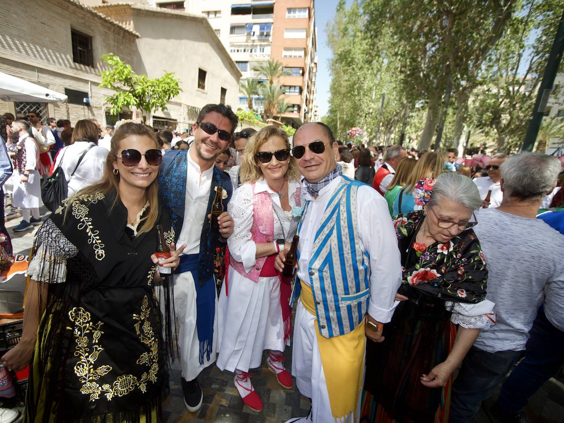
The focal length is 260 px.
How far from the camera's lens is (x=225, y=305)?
2574 mm

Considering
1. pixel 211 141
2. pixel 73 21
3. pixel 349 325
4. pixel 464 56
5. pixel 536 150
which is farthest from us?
pixel 536 150

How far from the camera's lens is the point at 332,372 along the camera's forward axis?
1779 mm

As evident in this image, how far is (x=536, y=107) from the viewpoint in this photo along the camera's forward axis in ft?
16.5

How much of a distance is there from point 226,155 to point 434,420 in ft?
12.3

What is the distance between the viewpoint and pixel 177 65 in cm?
1874

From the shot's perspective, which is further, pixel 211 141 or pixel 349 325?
pixel 211 141

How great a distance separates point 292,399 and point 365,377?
0.89 metres

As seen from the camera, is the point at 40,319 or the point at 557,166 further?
the point at 557,166

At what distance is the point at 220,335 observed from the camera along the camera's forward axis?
8.78 feet

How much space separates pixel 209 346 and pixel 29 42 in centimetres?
1551

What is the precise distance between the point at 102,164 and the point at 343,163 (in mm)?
5604

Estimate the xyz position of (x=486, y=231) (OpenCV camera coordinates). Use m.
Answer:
(1.51, 0.14, 1.96)

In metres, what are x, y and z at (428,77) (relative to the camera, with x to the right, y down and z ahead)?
(6.55, -6.00, 11.85)

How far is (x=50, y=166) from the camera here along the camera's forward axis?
282 inches

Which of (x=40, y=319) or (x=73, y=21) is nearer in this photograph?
(x=40, y=319)

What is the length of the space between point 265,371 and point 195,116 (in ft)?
71.3

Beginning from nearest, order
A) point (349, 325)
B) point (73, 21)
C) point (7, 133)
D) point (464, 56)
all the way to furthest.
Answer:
1. point (349, 325)
2. point (7, 133)
3. point (464, 56)
4. point (73, 21)

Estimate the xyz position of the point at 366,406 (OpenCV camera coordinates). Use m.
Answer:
(0.70, 1.61, 2.18)

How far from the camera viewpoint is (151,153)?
1733 millimetres

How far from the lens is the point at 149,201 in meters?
1.82

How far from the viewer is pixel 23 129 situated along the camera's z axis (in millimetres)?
5458

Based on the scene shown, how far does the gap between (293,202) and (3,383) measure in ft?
8.99
